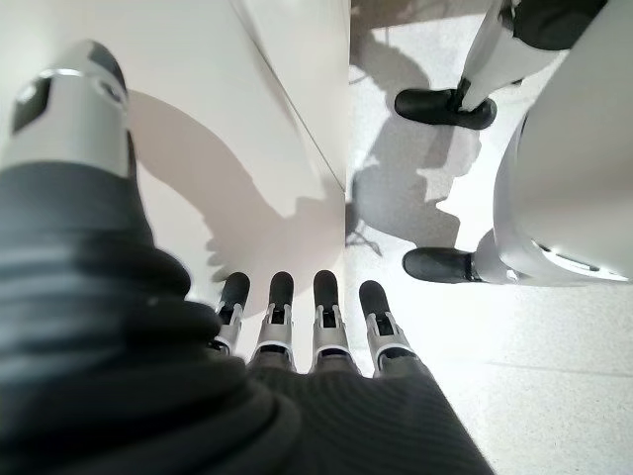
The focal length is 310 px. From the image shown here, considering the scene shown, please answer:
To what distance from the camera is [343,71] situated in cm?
54.4

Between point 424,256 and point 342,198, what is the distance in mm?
190

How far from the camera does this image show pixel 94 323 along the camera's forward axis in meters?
0.048

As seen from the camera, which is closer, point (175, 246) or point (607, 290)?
point (175, 246)

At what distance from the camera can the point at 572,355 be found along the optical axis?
1.774ft

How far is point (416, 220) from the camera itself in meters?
0.614

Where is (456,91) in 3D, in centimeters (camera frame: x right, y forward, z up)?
(27.2, 54.0, 21.9)

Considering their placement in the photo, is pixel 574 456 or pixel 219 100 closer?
pixel 219 100

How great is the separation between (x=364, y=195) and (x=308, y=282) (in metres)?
0.347

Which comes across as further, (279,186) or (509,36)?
(509,36)

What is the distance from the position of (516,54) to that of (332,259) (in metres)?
0.332

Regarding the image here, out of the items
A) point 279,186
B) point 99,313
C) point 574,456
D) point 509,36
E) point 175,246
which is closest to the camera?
point 99,313

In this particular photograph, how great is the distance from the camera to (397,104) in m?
0.638

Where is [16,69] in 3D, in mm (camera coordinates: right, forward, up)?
(-68, 77, 37)

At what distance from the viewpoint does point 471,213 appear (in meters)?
0.595

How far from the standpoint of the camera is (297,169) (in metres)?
0.301

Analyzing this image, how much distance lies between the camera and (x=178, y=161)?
13.5cm

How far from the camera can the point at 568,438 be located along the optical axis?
526 millimetres

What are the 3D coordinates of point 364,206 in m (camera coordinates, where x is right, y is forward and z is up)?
(0.141, 0.637, 0.029)

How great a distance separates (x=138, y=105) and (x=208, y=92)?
0.160ft

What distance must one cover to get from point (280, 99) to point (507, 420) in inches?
25.31

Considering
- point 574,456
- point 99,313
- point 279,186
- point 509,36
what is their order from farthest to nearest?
point 574,456 > point 509,36 > point 279,186 > point 99,313

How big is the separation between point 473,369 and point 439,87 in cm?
53.6
